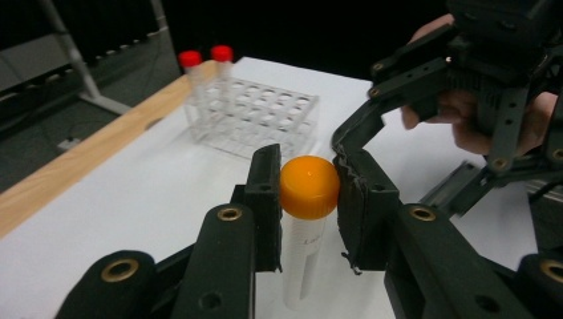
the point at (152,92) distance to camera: 1.74 metres
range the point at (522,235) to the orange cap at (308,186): 0.32 metres
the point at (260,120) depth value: 0.34 metres
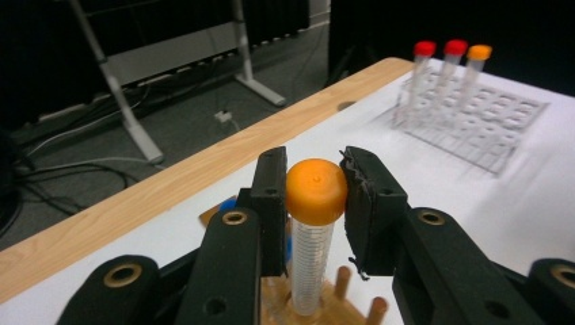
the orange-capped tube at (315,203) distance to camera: 0.09 metres
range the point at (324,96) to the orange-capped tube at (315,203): 0.51 metres
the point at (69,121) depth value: 1.68 metres
